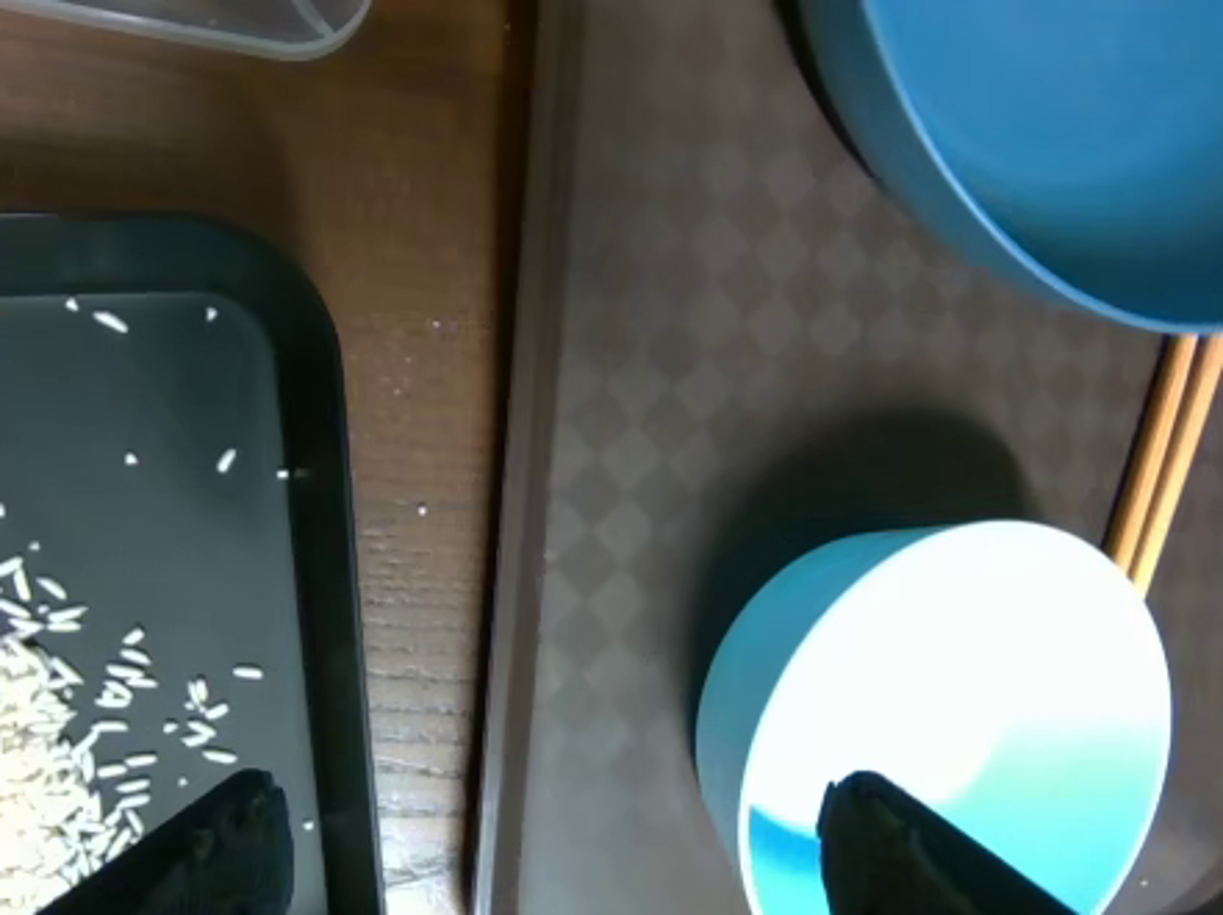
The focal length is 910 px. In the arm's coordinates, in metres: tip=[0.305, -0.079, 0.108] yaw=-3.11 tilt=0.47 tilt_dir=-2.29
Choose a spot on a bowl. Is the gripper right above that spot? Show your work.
Bowl: at (963, 697)
Going straight down, the gripper lands at: (381, 588)
Error right in the image ≈ 0.158 m
Error up in the image ≈ -0.038 m
Image right, in the arm's axes = (cos(yaw), sin(yaw)) = (cos(-3.11), sin(-3.11)) = (-1.000, -0.032)
Image up, in the arm's axes = (-sin(yaw), cos(yaw)) = (0.032, -1.000)
Move = error right · image right + error up · image up = 0.158 · (-1.000, -0.032) + (-0.038) · (0.032, -1.000) = (-0.159, 0.033) m
New position = tip + move = (0.305, -0.079) + (-0.159, 0.033) = (0.146, -0.046) m
Distance to move = √((-0.159)² + 0.033²) = 0.162 m
Lined up (within 0.02 m)? 0.162 ≥ 0.02, so no
